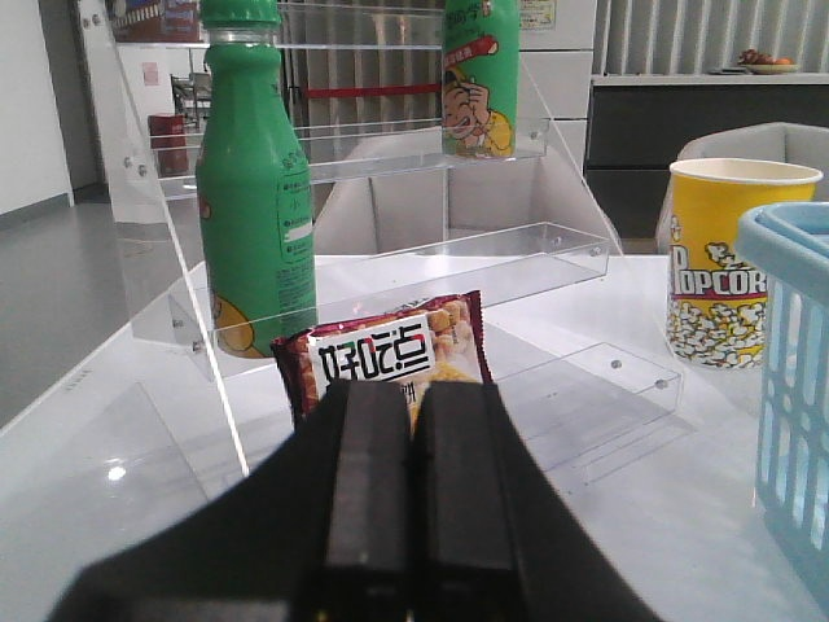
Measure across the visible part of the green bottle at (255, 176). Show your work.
Real size ≈ 6.3 cm
Opposite edges: (197, 181), (309, 172)
Apparent size = √((309 - 197)² + (181 - 172)²) = 112 px
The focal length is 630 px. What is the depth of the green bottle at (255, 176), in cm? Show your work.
Distance from the camera = focal length · real size / apparent size = 630 · 6.3 / 112 = 35.4 cm
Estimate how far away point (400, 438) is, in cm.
9.6
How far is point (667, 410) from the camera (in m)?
0.519
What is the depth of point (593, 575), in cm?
6.7
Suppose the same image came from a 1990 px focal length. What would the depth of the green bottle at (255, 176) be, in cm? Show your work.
Distance from the camera = focal length · real size / apparent size = 1990 · 6.3 / 112 = 111.9 cm
